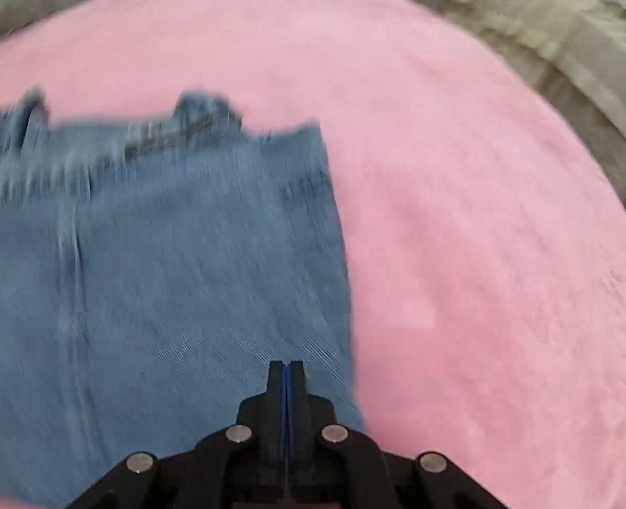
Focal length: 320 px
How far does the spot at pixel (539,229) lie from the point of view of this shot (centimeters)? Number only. 21.3
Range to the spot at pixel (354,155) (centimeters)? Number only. 22.6
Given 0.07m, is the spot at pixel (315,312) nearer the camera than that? No
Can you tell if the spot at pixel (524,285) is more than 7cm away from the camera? Yes
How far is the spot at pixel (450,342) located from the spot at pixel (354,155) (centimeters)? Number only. 14.4
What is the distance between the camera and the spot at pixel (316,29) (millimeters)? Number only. 372
